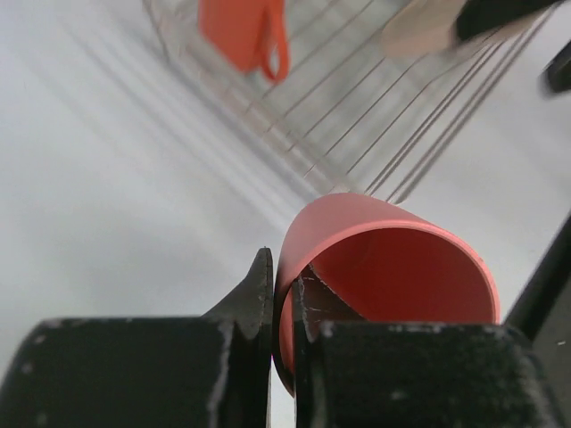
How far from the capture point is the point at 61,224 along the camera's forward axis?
31.4 centimetres

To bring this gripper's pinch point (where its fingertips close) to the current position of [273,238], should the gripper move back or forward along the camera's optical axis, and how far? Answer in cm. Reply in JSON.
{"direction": "forward", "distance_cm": 20.9}

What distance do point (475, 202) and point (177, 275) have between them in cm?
35.9

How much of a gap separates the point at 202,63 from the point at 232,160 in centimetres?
11.6

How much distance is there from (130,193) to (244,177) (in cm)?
11.2

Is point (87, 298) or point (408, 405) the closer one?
point (408, 405)

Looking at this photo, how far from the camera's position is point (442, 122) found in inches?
17.51

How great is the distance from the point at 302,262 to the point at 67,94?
1.140 ft

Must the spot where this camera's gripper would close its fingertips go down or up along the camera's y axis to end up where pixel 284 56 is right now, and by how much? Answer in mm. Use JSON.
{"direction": "up", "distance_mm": 165}

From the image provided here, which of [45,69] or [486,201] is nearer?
[45,69]

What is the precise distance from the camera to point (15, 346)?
28.6 cm

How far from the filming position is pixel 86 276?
0.309 metres

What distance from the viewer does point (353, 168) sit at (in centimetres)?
39.9

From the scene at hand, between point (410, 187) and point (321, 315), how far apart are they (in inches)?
14.32

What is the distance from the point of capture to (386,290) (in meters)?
0.180

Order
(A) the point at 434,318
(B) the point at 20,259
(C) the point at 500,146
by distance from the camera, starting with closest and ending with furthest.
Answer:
(A) the point at 434,318
(B) the point at 20,259
(C) the point at 500,146

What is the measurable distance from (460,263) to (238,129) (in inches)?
11.49

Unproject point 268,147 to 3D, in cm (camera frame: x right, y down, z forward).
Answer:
(-2.2, -7.5, 38.0)

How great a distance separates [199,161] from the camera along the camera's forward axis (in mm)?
358

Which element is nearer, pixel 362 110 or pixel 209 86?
pixel 209 86

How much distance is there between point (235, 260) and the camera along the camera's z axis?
34.5 centimetres

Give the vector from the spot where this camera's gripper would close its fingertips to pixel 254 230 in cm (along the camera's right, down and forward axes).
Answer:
(-3.3, -0.4, 20.7)

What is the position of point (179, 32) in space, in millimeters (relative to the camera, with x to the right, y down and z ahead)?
(-121, -204, 383)

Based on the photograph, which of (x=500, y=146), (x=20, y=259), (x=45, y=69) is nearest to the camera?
(x=20, y=259)

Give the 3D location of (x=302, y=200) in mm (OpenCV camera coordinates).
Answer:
(15, -18, 376)

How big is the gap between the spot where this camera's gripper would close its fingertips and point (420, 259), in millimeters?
65

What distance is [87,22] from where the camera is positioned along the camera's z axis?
0.360 meters
